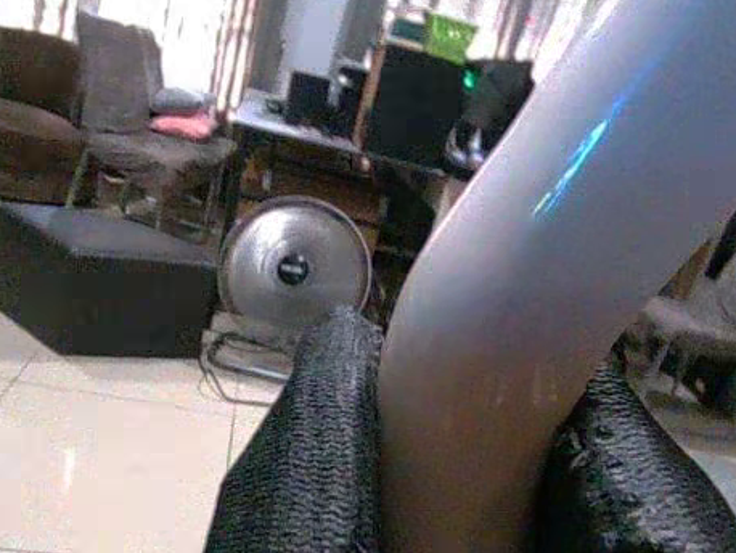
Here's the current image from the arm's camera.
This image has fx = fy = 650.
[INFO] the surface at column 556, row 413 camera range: 6.5 centimetres
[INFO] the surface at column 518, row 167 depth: 6.6 centimetres
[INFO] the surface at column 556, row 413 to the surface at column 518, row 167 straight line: 2.5 centimetres
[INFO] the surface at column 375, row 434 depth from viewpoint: 7.3 centimetres
